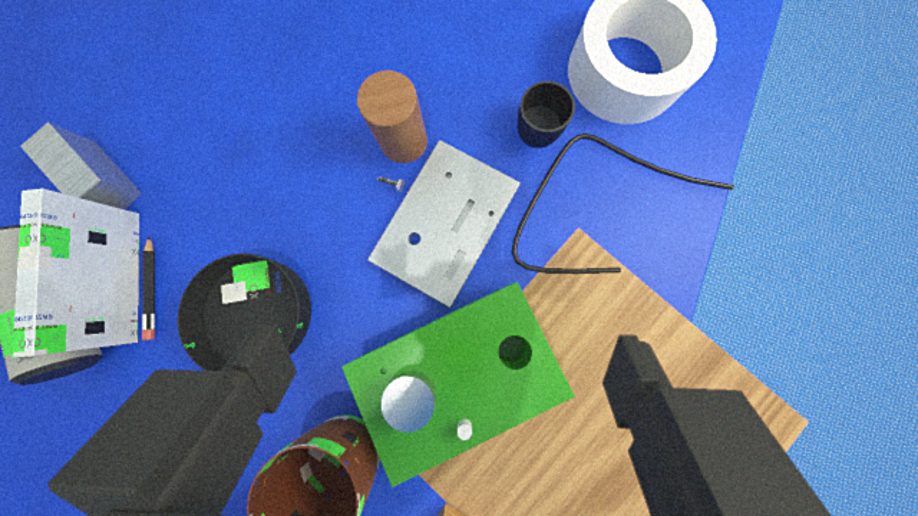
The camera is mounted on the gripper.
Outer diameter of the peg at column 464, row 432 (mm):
10
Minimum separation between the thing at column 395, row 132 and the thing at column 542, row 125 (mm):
88
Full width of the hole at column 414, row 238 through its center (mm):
13
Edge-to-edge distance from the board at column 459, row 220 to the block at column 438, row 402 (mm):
4
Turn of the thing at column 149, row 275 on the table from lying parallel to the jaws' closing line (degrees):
82
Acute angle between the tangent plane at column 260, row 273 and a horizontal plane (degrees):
0
